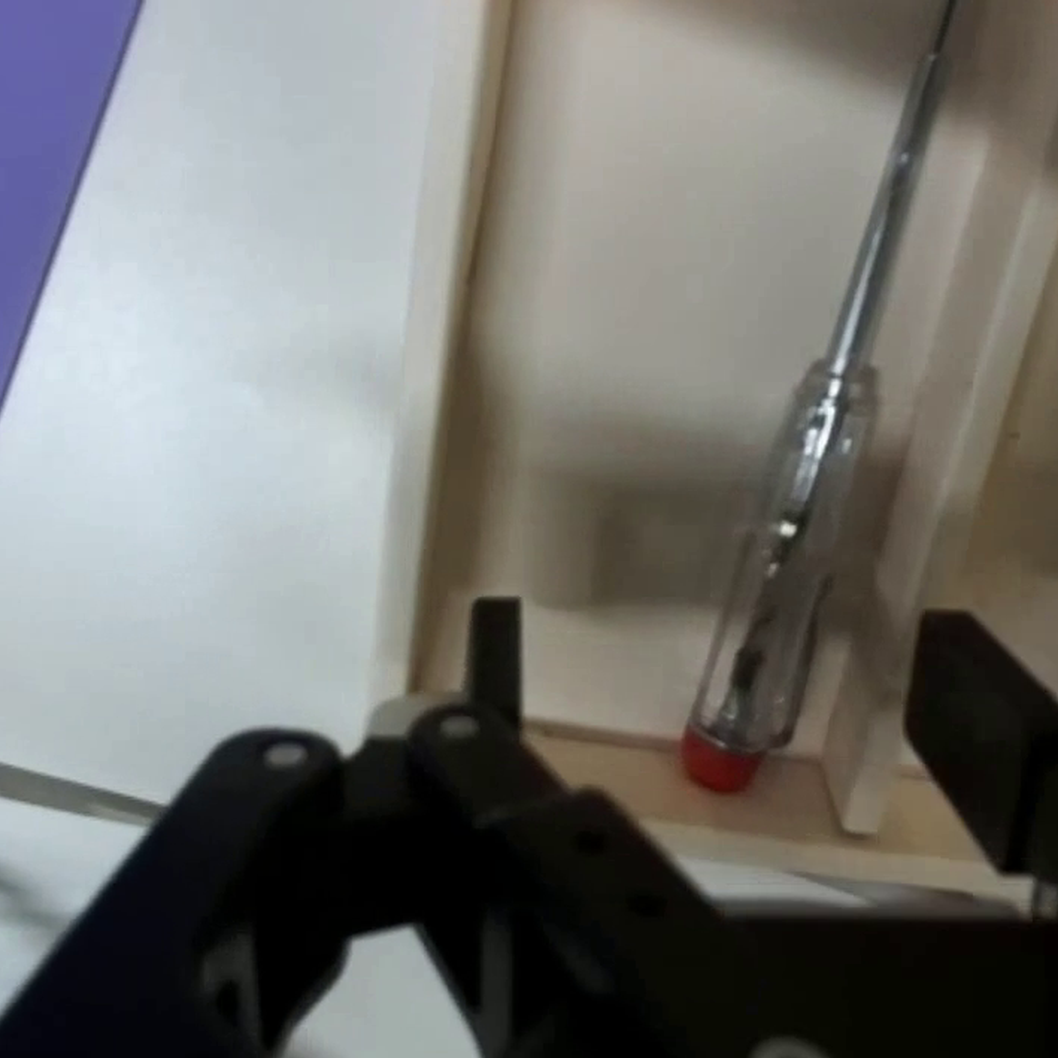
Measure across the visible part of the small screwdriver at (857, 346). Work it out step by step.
Actual span: about 13.0 cm
Edge pixels: (720, 792), (941, 76)
Span in pixels = sqrt((941 - 720)^2 + (792 - 76)^2) = 749 px
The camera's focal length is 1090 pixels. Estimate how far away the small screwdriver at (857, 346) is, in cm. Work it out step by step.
Distance from the camera = focal length * actual span / span in pixels = 1090 * 13.0 / 749 = 18.9 cm
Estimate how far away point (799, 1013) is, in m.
0.074
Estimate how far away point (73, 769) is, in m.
0.217
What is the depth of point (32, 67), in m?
0.172
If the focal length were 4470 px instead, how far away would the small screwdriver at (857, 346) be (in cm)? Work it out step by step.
Distance from the camera = focal length * actual span / span in pixels = 4470 * 13.0 / 749 = 77.6 cm
